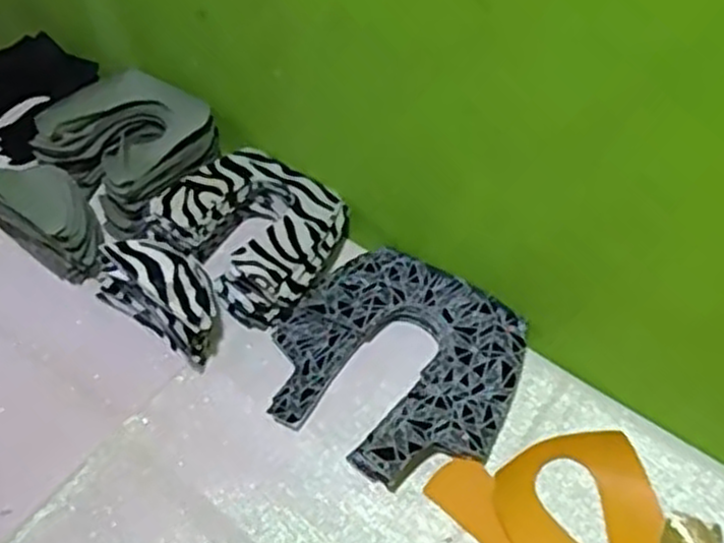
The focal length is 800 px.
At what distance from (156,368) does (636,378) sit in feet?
1.306

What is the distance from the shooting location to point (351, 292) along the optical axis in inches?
27.66

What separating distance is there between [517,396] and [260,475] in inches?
8.72

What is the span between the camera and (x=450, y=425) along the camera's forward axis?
2.049ft

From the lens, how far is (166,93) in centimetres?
81.9

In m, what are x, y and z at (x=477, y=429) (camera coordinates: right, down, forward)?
(0.089, 0.123, 0.627)

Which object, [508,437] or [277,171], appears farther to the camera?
[277,171]

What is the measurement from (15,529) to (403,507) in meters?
0.294

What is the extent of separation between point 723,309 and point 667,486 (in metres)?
0.154

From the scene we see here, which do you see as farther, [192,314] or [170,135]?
[170,135]

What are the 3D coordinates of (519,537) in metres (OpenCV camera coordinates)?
(0.115, 0.196, 0.596)

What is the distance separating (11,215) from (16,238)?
2.8cm

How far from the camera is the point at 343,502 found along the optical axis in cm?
60.7

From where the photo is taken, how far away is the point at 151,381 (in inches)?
26.49

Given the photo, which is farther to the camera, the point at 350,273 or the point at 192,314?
the point at 350,273

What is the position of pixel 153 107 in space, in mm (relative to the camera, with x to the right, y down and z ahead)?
(-215, -169, 811)

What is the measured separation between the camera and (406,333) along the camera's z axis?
68.8cm

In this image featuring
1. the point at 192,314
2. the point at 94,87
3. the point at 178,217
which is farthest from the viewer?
the point at 94,87

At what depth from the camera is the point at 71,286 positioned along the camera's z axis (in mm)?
724

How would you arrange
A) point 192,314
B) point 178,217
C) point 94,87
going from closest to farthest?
1. point 192,314
2. point 178,217
3. point 94,87

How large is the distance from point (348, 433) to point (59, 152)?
0.401 meters

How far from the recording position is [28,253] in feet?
2.447

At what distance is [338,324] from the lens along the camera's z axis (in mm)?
690
